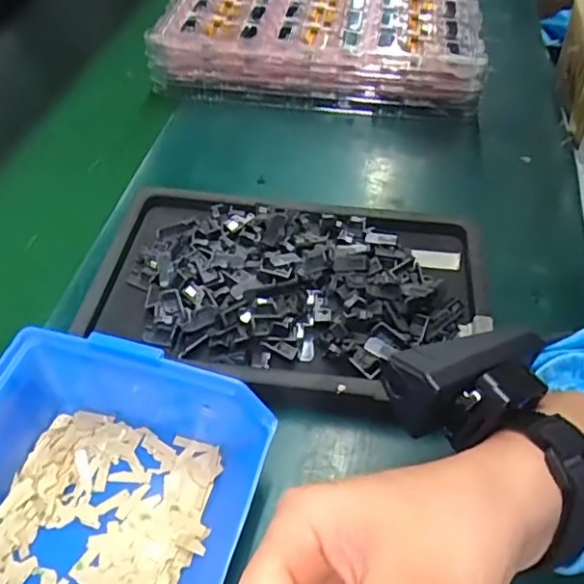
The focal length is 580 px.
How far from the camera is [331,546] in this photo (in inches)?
7.35

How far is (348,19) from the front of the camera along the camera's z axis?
54.1cm

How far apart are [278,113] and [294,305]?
252 millimetres

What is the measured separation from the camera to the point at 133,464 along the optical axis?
0.31 metres

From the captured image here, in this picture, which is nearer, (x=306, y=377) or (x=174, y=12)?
(x=306, y=377)

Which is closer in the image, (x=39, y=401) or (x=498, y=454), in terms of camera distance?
(x=498, y=454)

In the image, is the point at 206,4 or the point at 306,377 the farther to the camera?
the point at 206,4

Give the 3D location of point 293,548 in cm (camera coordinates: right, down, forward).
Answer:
(0.0, 8.3, 18.8)

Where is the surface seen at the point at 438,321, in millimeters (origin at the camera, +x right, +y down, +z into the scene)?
(91, 18, 358)

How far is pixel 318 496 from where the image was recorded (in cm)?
19.7

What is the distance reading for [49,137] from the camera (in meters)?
0.59

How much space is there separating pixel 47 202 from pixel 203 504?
15.81 inches

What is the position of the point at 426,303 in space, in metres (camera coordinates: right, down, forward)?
(0.083, 0.007, 0.356)

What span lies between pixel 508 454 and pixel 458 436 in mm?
27

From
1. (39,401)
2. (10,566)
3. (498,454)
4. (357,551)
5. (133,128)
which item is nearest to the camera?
(357,551)

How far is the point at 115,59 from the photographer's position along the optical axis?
583 millimetres

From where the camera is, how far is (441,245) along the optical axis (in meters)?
0.41

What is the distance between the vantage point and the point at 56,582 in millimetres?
269

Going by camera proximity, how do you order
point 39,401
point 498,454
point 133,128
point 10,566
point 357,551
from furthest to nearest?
point 133,128
point 39,401
point 10,566
point 498,454
point 357,551

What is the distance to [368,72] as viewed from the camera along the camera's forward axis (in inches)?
19.98

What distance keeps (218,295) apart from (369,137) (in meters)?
0.28

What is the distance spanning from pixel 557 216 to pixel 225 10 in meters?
0.35

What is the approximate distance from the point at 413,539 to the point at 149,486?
16.7cm
